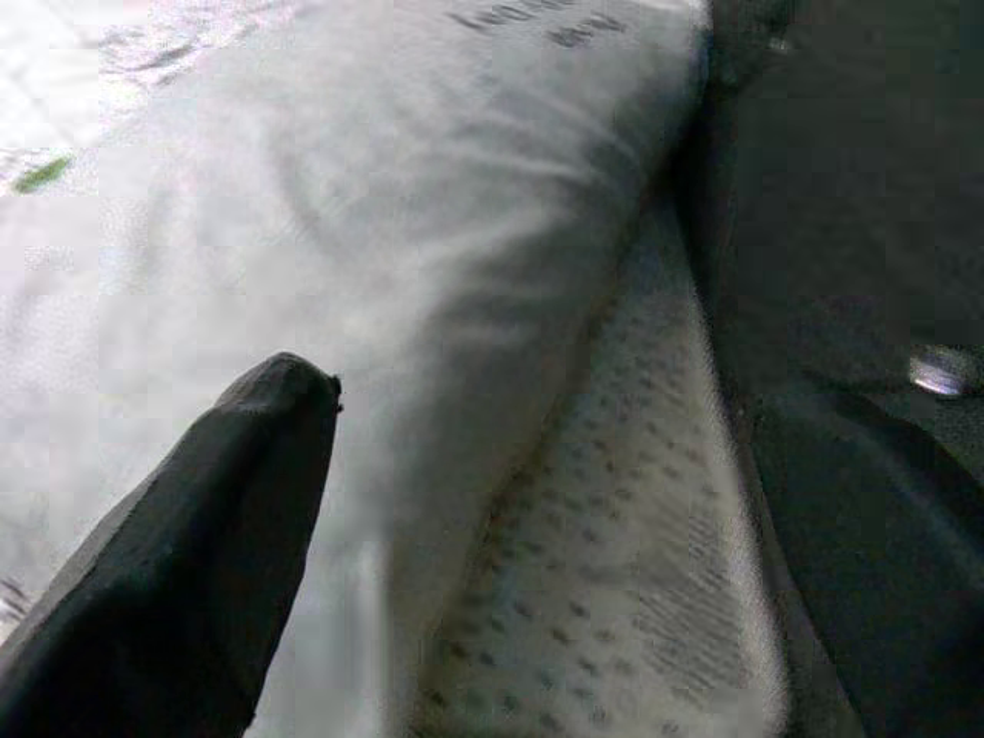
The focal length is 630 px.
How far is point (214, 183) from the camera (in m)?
0.28
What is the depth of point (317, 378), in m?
0.10
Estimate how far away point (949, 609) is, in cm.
6.1
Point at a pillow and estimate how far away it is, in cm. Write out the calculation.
Location: (388, 191)
Edges: (65, 174), (550, 407)
Span in the image = sqrt((550 - 65)**2 + (407 - 174)**2) = 538 px
Physical span ~ 26.1 cm
Depth = focal length * physical span / span in the image = 630 * 26.1 / 538 = 30.6 cm
